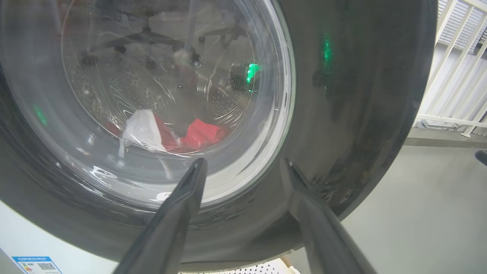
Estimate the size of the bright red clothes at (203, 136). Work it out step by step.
Real size ≈ 6.5 cm
Opposite edges: (187, 131), (218, 142)
Size in the image = √((218 - 187)² + (142 - 131)²) = 33 px
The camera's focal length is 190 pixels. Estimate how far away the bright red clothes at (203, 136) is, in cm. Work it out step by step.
Distance from the camera = focal length × real size / size in the image = 190 × 6.5 / 33 = 37.4 cm
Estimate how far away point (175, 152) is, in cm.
35.2
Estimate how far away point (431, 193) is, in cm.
95.2
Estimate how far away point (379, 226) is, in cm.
72.9
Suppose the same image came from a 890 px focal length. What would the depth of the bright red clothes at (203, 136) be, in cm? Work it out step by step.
Distance from the camera = focal length × real size / size in the image = 890 × 6.5 / 33 = 175.3 cm
